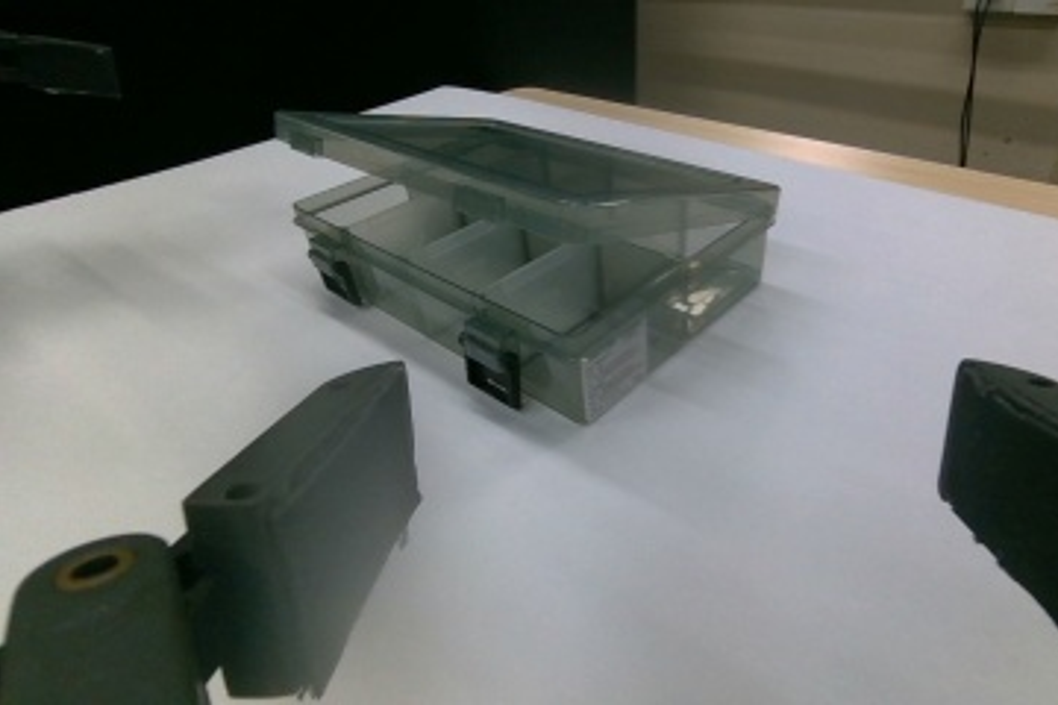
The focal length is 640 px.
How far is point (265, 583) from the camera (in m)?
0.062
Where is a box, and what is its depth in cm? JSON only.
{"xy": [565, 212], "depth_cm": 20.3}
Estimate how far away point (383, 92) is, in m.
0.933
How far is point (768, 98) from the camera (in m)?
1.544
